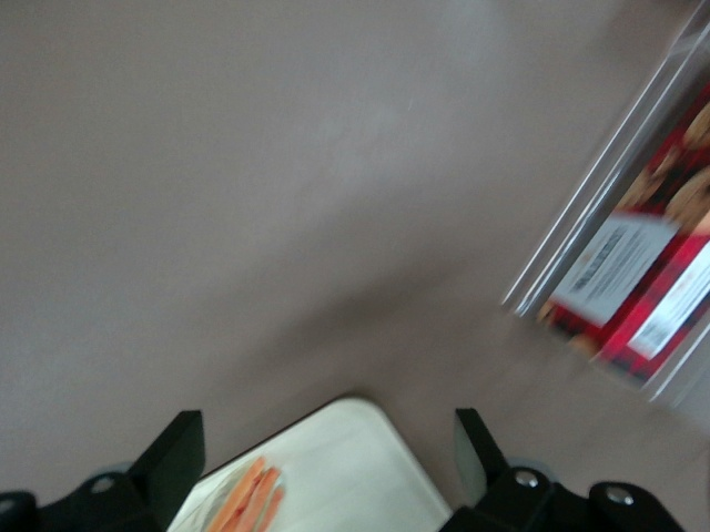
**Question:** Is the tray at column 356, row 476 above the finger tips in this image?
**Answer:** No.

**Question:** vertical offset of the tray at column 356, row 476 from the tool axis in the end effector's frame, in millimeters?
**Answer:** Go 164 millimeters down.

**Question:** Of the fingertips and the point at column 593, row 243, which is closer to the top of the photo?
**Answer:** The point at column 593, row 243 is closer to the top edge than the fingertips.

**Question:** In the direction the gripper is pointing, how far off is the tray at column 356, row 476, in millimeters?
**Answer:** Estimated 209 millimeters.

